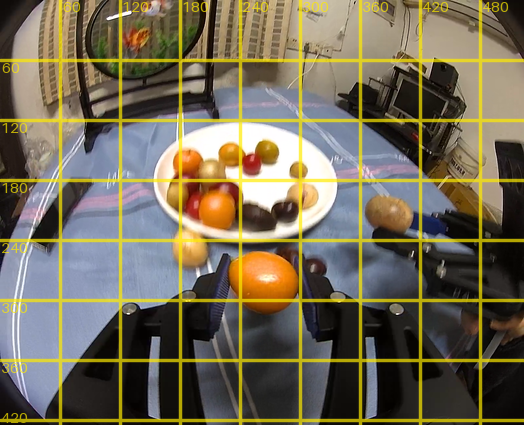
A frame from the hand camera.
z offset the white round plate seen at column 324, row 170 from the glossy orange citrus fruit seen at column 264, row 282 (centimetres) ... 20.1
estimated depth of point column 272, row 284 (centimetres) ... 9.1
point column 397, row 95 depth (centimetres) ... 111.2
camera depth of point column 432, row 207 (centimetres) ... 30.0
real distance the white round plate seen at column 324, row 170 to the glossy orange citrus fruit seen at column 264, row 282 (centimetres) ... 24.1
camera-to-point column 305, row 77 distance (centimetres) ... 108.2
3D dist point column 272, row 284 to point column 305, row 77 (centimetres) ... 134.8
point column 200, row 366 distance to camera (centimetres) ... 12.4
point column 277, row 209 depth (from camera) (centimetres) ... 22.4
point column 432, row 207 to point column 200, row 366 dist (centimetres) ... 45.5
